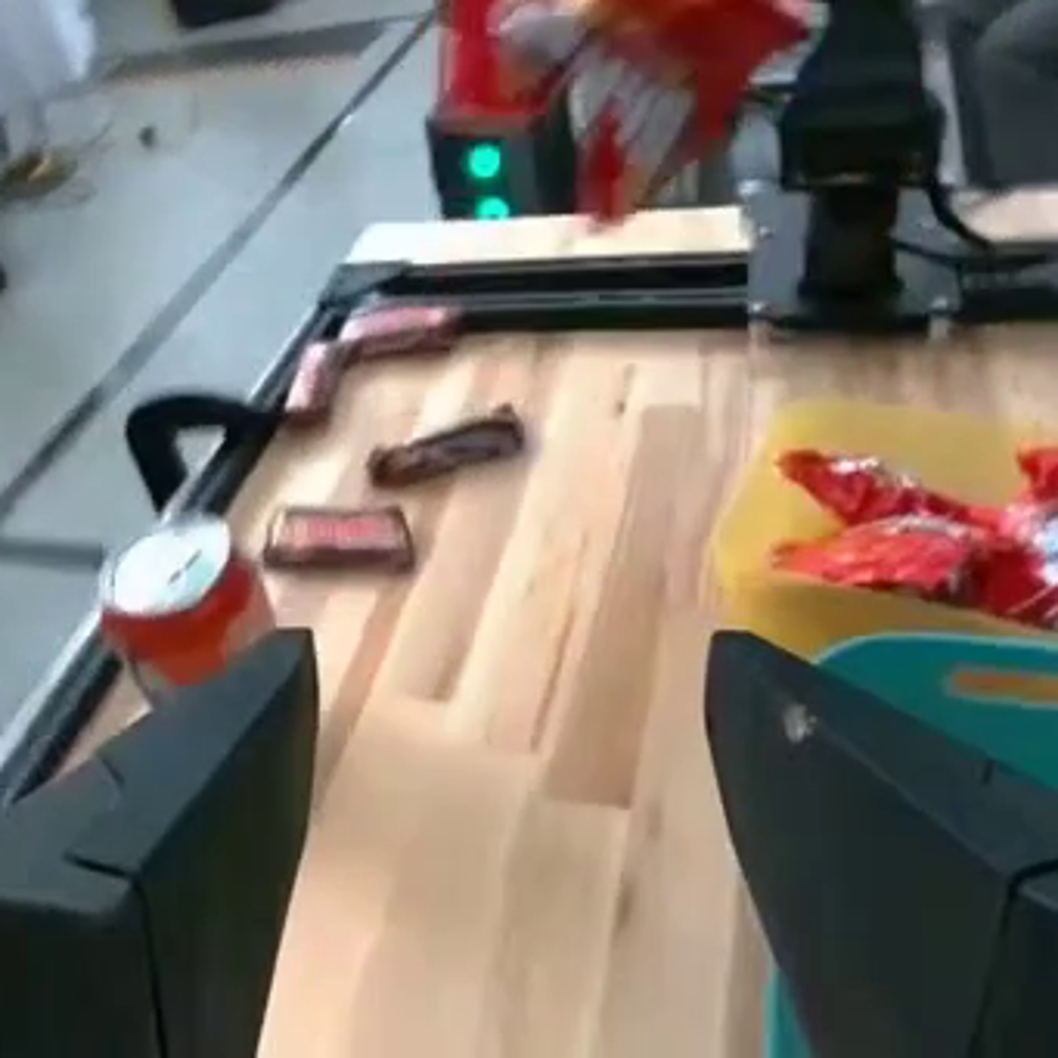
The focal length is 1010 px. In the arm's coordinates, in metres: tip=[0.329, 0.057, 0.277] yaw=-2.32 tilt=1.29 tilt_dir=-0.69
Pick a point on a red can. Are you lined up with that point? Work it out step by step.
Red can: pixel (178, 600)
Spot straight below the gripper: below the picture
Gap right in the picture ~ -0.142 m
Gap up in the picture ~ 0.217 m
Picture right, in the arm's axes = (cos(yaw), sin(yaw)) = (cos(-2.32), sin(-2.32)) = (-0.681, -0.732)
Picture up, in the arm's axes = (-sin(yaw), cos(yaw)) = (0.732, -0.681)
Move = gap right * picture right + gap up * picture up = -0.142 * (-0.681, -0.732) + 0.217 * (0.732, -0.681) = (0.256, -0.044) m
New position = tip + move = (0.329, 0.057) + (0.256, -0.044) = (0.585, 0.013) m
Distance to move = sqrt(0.256**2 + (-0.044)**2) = 0.260 m
Lined up (within 0.02 m)? 0.260 >= 0.02, so no
